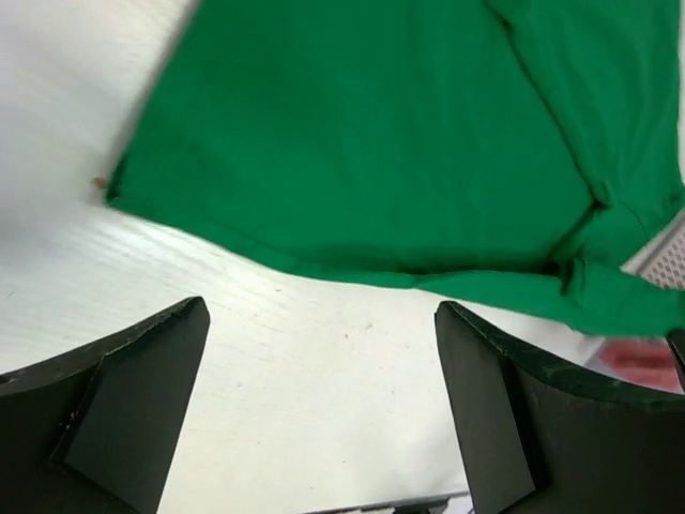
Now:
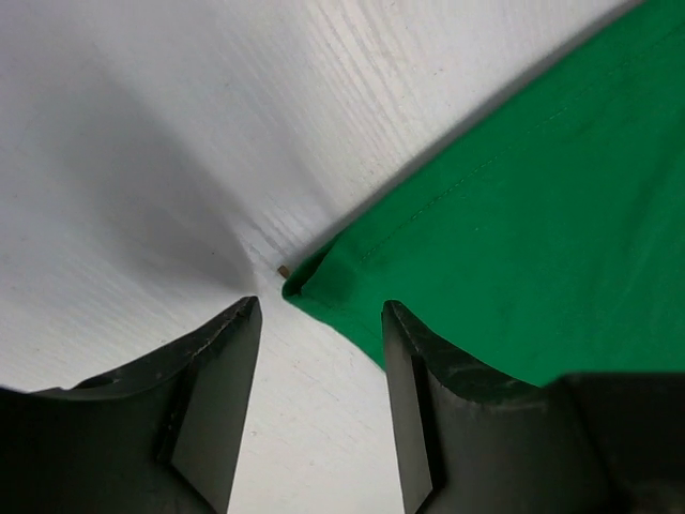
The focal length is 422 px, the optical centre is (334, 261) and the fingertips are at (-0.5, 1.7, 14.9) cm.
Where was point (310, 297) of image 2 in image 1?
[130, 195]
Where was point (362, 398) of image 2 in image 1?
[253, 300]
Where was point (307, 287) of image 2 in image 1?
[124, 186]
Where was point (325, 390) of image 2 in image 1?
[212, 302]
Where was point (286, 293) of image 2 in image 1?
[108, 202]
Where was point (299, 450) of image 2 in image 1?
[219, 373]
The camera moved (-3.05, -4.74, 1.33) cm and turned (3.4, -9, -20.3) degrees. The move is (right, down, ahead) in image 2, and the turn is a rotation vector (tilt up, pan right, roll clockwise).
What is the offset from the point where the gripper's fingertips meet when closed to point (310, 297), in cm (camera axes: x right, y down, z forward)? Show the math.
Same point in image 1: (130, 195)
Lens distortion: small
Without the rotation = (130, 195) rotated by (-3.4, 9, 20.3) degrees = (235, 172)
Disparity in y = 172 - 297 = -125 px
Pixels from centre = 172 - 261 = -89 px
Depth = (focal length * move down - pixels from centre * move ahead) / disparity = (422 * (-4.74) - (-89) * 1.33) / (-125) = (-2000.28 - (-118.37)) / (-125) = -1881.91 / (-125) = 15.1 cm
Right of the camera = (x - centre x) * depth / focal length = (310 - 334) * 15.1 / 422 = -0.9 cm
Down from the camera = (y - centre y) * depth / focal length = (297 - 261) * 15.1 / 422 = 1.3 cm
Offset = (right, down, depth) - fingertips = (-0.9, 1.3, 15.1) - (-0.5, 1.7, 14.9) = (-0.4, -0.4, 0.2) cm
Between the fingers? yes
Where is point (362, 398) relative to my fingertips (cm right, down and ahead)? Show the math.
Same point in image 1: (253, 300)
Lens distortion: small
Without the rotation = (253, 300) rotated by (-3.4, 9, 20.3) degrees = (306, 305)
Disparity in y = 305 - 398 = -93 px
Pixels from centre = 305 - 261 = 44 px
Depth = (focal length * move down - pixels from centre * move ahead) / disparity = (422 * (-4.74) - 44 * 1.33) / (-93) = (-2000.28 - 58.52) / (-93) = -2058.8 / (-93) = 22.1 cm
Right of the camera = (x - centre x) * depth / focal length = (362 - 334) * 22.1 / 422 = 1.5 cm
Down from the camera = (y - centre y) * depth / focal length = (398 - 261) * 22.1 / 422 = 7.2 cm
Offset = (right, down, depth) - fingertips = (1.5, 7.2, 22.1) - (-0.5, 1.7, 14.9) = (2.0, 5.5, 7.2) cm
Between the fingers? no
